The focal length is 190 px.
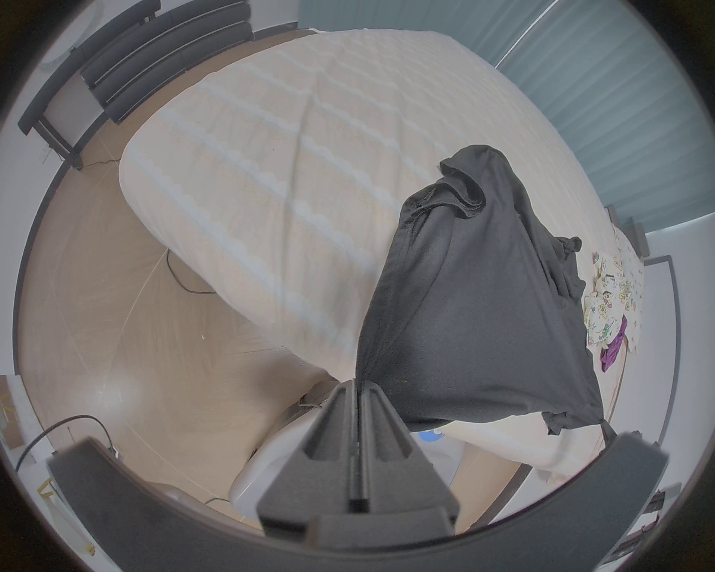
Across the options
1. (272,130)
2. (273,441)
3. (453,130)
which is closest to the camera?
(272,130)

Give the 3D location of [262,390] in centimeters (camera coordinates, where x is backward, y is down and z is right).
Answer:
(-52.4, 32.9, -29.4)

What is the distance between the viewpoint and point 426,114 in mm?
252

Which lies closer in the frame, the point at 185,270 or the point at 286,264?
the point at 286,264

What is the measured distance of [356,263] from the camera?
7.60 inches

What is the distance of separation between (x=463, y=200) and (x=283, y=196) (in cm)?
20.2

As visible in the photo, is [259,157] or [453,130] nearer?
[259,157]

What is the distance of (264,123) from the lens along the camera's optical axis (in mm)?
188

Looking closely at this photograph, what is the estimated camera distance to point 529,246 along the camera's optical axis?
8.85 inches

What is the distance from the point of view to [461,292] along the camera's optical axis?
192 millimetres

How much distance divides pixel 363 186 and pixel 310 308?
146 millimetres

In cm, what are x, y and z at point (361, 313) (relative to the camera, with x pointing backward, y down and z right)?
(-18.8, 2.7, 0.4)

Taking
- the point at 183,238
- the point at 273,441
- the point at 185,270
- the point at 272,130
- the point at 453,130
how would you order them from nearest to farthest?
the point at 183,238
the point at 272,130
the point at 453,130
the point at 273,441
the point at 185,270

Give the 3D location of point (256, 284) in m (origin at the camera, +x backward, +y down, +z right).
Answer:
(-0.175, -0.001, -0.096)

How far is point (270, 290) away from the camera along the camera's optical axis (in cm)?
17.6

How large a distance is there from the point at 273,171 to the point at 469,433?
0.411 metres

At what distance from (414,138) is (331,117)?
0.398ft

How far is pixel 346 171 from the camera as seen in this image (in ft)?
0.667

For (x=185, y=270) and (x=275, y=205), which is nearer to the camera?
(x=275, y=205)

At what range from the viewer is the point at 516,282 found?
8.37 inches

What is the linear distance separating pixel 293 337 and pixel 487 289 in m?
0.222

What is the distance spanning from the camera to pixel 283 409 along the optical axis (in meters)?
0.529

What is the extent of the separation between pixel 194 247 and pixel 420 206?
24.6cm
